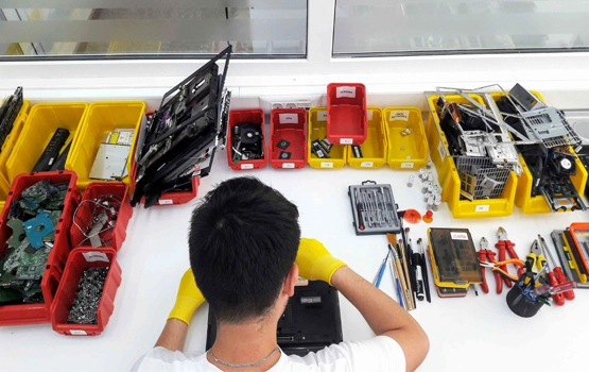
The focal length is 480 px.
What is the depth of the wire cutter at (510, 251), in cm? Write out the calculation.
Edge pixels: (497, 232), (509, 285)
Real span across the view ≈ 16.8 cm
Span in pixels = √((509 - 497)² + (285 - 232)²) = 54 px
Distance from the camera = focal length × real span / span in pixels = 480 × 16.8 / 54 = 149.3 cm
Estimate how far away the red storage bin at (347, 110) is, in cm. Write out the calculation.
Edge pixels: (347, 83), (347, 144)
Real span across the view ≈ 22.5 cm
Span in pixels = 144 - 83 = 61 px
Distance from the camera = focal length × real span / span in pixels = 480 × 22.5 / 61 = 177.0 cm
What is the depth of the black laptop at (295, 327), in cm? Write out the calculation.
Edge pixels: (205, 343), (340, 310)
Real span across the view ≈ 37.6 cm
Span in pixels = √((340 - 205)² + (343 - 310)²) = 139 px
Distance from the camera = focal length × real span / span in pixels = 480 × 37.6 / 139 = 129.8 cm
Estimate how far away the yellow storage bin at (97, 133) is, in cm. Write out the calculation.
Edge pixels: (129, 100), (130, 185)
Real span across the view ≈ 29.9 cm
Span in pixels = √((130 - 129)² + (185 - 100)²) = 85 px
Distance from the camera = focal length × real span / span in pixels = 480 × 29.9 / 85 = 168.8 cm
